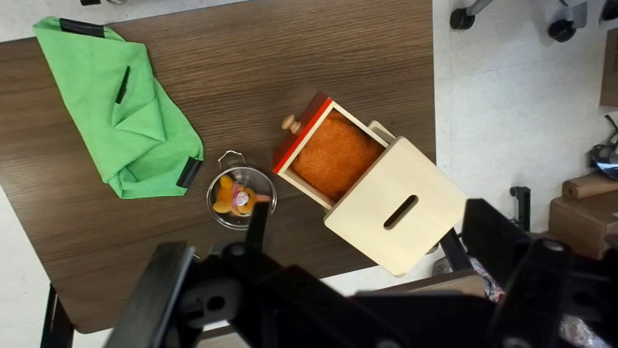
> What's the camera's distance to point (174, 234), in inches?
21.1
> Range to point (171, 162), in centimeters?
49.7
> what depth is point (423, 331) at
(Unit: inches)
3.2
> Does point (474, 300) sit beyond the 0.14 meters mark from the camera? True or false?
false
